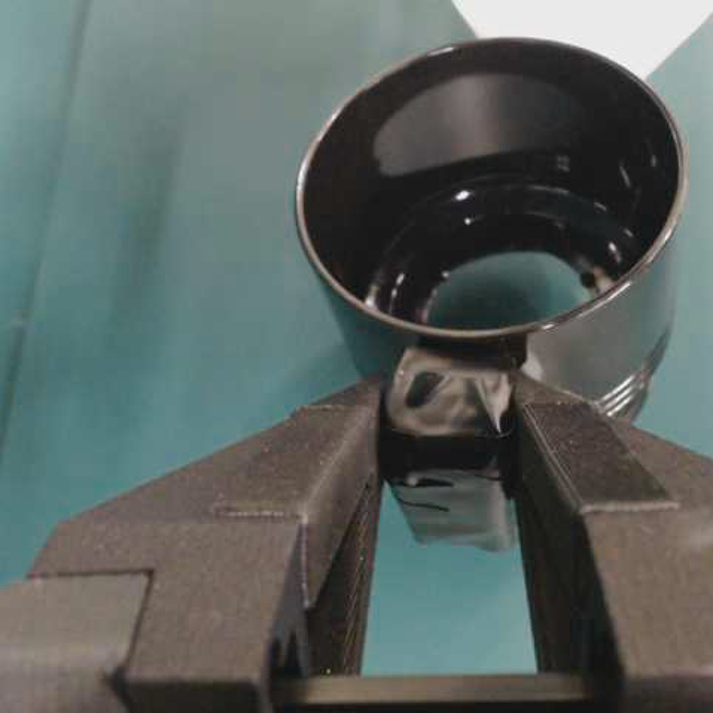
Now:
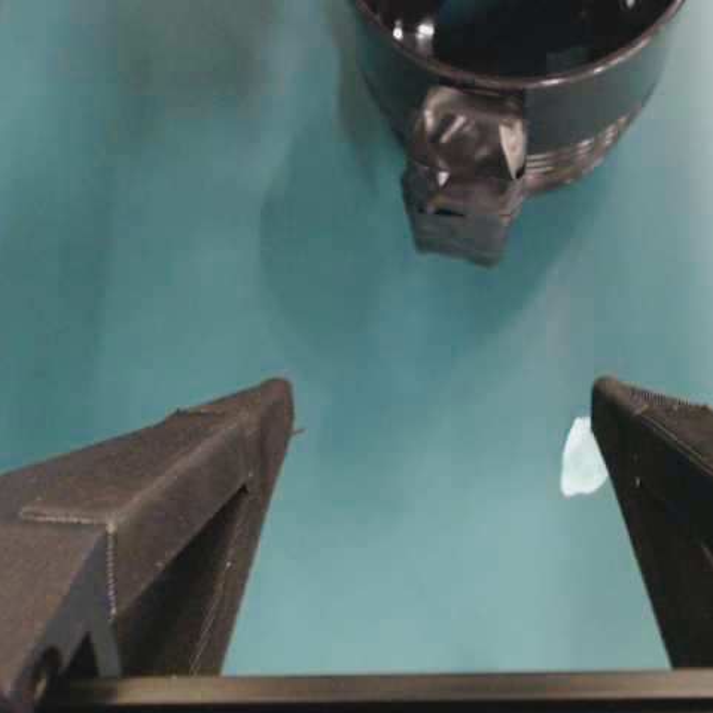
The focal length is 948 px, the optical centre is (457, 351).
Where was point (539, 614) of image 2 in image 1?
out of view
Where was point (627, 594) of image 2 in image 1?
out of view
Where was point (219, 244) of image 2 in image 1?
hidden
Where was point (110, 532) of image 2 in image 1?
on the gripper
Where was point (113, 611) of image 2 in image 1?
on the gripper
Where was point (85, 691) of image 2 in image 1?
on the gripper
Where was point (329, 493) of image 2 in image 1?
out of view
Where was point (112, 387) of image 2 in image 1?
hidden
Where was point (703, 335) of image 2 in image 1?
out of view
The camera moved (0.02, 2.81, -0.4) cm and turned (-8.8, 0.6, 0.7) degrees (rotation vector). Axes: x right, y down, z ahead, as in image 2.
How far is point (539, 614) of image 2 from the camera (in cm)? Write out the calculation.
Same point in image 1: out of view, so can't triangulate
Depth by eye: about 21.6 cm
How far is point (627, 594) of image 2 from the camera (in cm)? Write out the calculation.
Same point in image 1: out of view, so can't triangulate
Depth by eye: about 21.6 cm
